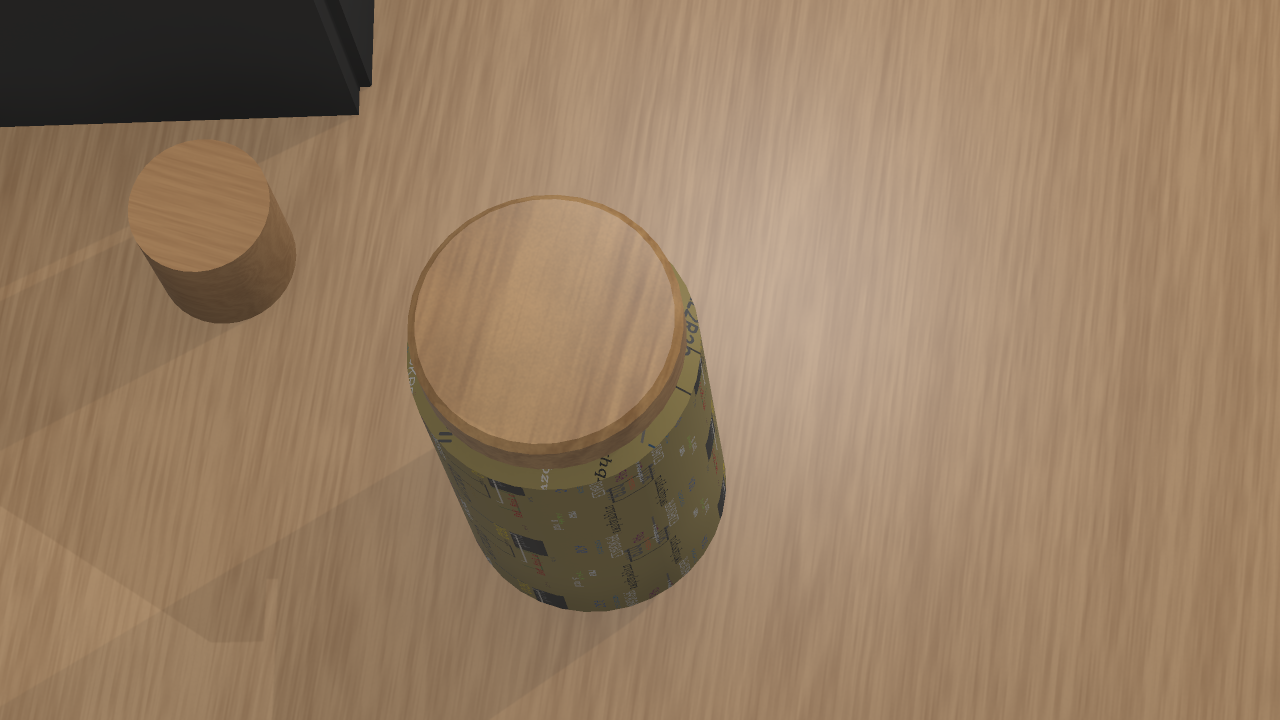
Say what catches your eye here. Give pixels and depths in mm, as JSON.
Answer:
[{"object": "jar", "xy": [569, 401], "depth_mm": 756}]

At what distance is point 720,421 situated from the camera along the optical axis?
89.4 centimetres

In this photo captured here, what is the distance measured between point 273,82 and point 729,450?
168 mm

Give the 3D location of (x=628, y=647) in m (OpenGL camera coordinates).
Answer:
(-0.003, -0.078, -0.874)

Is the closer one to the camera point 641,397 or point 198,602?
point 641,397

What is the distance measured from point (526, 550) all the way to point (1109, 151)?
21.4 cm

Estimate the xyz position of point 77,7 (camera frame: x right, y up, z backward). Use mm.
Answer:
(-153, 96, -871)

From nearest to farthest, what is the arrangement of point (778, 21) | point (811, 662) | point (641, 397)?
1. point (641, 397)
2. point (811, 662)
3. point (778, 21)

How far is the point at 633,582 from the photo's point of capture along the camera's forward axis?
85.3 cm

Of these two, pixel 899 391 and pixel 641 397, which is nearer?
pixel 641 397

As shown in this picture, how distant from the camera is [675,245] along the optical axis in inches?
35.97

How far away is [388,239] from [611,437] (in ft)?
0.611

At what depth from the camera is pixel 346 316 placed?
91.4 cm

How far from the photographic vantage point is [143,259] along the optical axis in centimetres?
92.6

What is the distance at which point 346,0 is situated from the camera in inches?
35.38

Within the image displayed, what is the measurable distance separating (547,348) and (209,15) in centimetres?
17.4

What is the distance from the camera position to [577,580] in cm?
84.3

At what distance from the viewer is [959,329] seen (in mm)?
898
